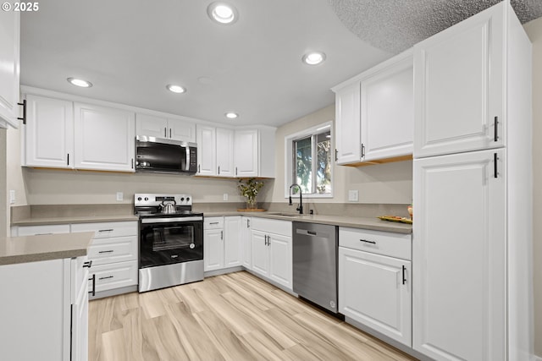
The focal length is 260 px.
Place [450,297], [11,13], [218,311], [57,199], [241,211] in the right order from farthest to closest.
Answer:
[241,211] > [57,199] > [218,311] > [450,297] > [11,13]

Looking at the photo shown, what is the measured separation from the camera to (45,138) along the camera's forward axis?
2.80 metres

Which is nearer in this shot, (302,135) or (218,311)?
(218,311)

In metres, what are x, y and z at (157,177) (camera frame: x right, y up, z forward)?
(-1.64, 0.04, 3.74)

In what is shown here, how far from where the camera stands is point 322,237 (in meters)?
2.39

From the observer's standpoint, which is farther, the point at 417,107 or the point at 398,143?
the point at 398,143

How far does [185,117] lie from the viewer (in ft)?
12.2

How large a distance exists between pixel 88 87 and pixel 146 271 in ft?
6.92

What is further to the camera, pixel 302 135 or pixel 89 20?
pixel 302 135

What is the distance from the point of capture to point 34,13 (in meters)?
1.60

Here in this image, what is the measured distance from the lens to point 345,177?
301 cm

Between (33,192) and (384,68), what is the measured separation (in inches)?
154

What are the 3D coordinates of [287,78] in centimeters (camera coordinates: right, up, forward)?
(16, 99, 250)

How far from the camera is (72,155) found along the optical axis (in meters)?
2.94

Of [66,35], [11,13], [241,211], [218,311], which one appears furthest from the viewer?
[241,211]

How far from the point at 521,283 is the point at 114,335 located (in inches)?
110

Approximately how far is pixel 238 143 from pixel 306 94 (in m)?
1.62

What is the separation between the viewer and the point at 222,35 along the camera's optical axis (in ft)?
6.06

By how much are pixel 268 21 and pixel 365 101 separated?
3.81 feet

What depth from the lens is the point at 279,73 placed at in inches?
95.1

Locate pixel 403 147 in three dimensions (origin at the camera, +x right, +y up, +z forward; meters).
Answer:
(1.07, 0.27, 2.10)

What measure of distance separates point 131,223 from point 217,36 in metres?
2.28

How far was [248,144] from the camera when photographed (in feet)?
13.5
